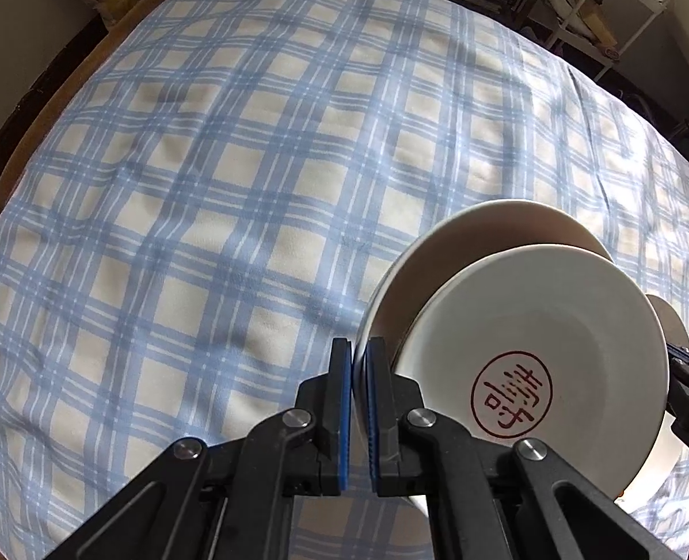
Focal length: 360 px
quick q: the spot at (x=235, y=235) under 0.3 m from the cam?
yes
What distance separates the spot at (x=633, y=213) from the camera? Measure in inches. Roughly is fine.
Roughly 11 in from the viewpoint.
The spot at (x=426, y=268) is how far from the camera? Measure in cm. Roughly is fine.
The spot at (x=426, y=268) sits about 13 cm away.
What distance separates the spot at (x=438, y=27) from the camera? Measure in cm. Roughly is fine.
Roughly 29 cm from the viewpoint.
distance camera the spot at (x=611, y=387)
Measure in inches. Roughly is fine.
The depth is 5 in.
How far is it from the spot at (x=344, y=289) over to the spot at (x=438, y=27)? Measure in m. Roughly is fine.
I'd say 0.29 m.
